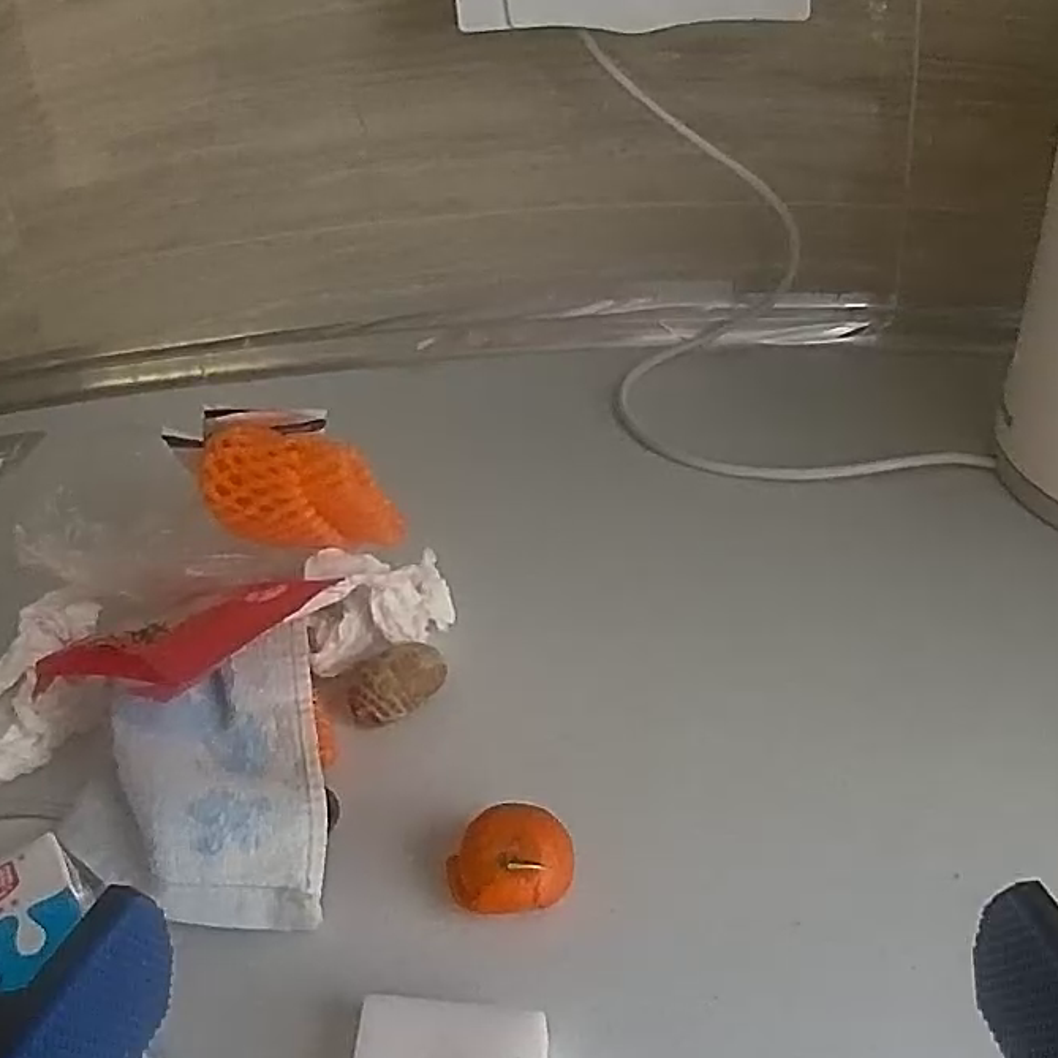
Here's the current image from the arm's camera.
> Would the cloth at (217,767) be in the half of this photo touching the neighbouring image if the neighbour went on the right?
No.
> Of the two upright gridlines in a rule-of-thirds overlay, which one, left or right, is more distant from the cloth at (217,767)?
Right.
